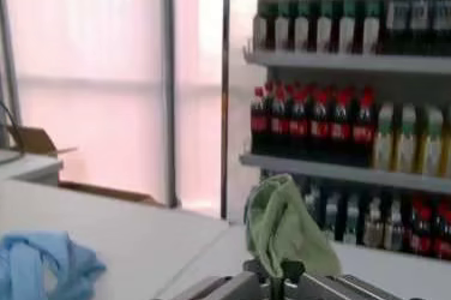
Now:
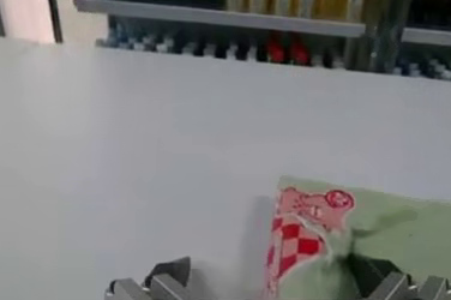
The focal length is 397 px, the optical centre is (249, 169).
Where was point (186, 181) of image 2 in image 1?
out of view
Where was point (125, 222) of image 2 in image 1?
out of view
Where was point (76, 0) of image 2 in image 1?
[241, 156]
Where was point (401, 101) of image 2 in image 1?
out of view
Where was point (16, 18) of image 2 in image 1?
[185, 158]
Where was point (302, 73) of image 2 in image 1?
out of view
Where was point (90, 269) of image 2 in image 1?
out of view
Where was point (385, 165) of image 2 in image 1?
out of view
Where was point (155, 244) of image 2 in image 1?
out of view
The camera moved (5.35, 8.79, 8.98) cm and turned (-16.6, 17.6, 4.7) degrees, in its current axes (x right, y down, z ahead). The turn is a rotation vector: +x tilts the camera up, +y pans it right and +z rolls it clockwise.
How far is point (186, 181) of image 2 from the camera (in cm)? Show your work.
In image 1: out of view, so can't triangulate
Depth by eye: about 31.0 cm
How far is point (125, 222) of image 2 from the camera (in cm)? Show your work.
In image 1: out of view, so can't triangulate
Depth by eye: about 26.5 cm
